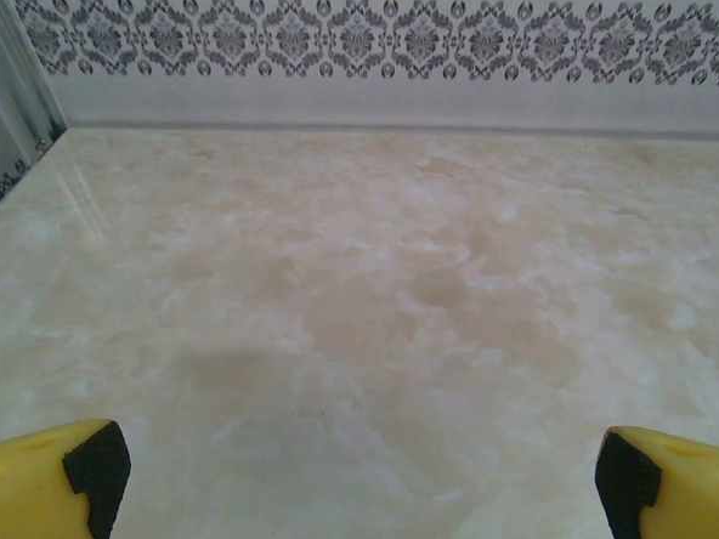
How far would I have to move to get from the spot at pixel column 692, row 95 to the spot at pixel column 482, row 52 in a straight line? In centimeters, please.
About 21.5 centimeters.
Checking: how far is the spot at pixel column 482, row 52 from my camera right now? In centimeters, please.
About 44.8 centimeters.
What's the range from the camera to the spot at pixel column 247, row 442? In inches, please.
About 9.7 inches.
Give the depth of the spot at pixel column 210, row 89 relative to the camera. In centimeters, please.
About 48.2 centimeters.
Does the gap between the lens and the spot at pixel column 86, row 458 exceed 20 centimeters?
No.
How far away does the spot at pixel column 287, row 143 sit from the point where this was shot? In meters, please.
About 0.449 meters.
